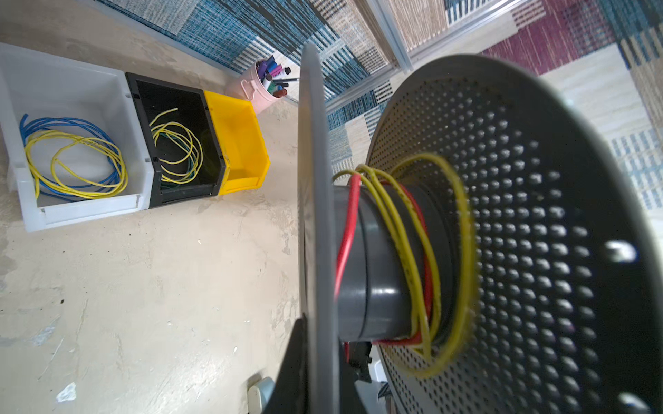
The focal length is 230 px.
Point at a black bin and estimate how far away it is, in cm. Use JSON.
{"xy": [157, 95], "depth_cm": 38.7}
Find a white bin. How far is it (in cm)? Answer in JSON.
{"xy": [49, 85], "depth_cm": 29.0}
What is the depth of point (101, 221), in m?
0.332
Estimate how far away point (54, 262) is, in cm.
28.6
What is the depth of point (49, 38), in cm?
33.4
